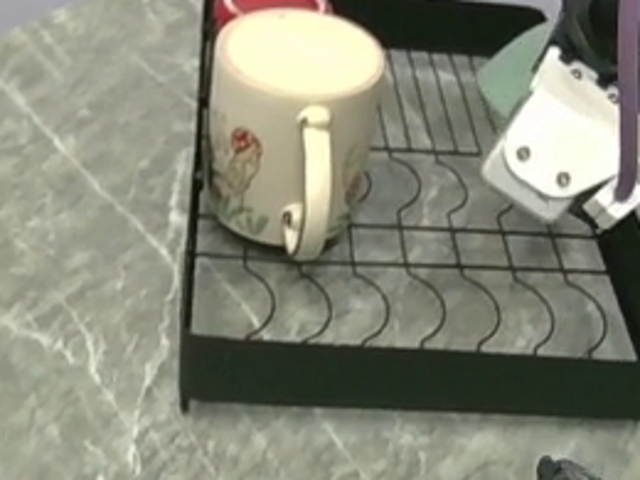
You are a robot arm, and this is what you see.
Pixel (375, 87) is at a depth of twenty-three inches.
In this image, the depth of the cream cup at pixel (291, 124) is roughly twenty-two inches.
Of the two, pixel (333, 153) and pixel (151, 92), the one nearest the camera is pixel (333, 153).
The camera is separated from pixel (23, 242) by twenty-five inches.
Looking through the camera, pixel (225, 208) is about twenty-five inches away.
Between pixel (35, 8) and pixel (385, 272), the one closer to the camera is pixel (385, 272).
